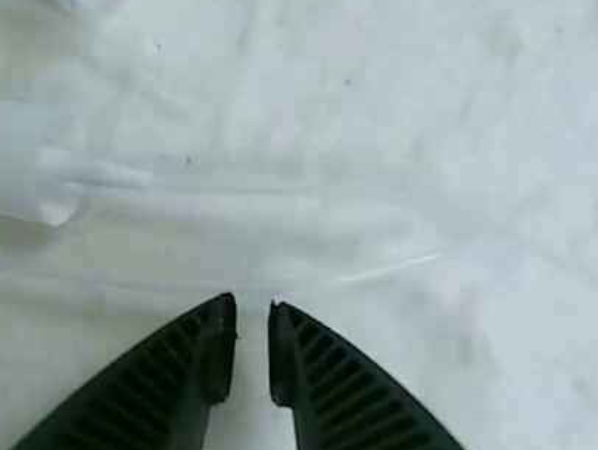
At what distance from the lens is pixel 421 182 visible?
0.145 meters

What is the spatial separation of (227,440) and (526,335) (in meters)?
0.068

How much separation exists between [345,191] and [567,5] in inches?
2.50

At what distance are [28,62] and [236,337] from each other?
7.9cm

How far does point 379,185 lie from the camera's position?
146 millimetres

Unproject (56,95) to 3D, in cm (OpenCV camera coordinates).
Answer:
(-5.5, -2.9, 15.0)

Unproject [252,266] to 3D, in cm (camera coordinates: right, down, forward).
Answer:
(-1.0, 0.9, 14.7)

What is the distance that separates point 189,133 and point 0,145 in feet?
0.127

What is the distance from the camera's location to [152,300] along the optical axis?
0.149m

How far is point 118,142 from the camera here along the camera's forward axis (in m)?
0.148

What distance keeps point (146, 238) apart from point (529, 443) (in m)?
0.094

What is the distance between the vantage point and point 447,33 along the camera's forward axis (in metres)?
0.148

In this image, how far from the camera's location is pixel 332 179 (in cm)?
14.6

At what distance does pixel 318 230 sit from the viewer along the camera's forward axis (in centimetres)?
14.6

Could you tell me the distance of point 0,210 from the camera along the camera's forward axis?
14.0 centimetres

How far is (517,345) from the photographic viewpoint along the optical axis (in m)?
0.142

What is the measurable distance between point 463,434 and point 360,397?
0.046 metres

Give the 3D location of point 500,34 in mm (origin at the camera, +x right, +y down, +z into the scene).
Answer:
(44, -41, 148)
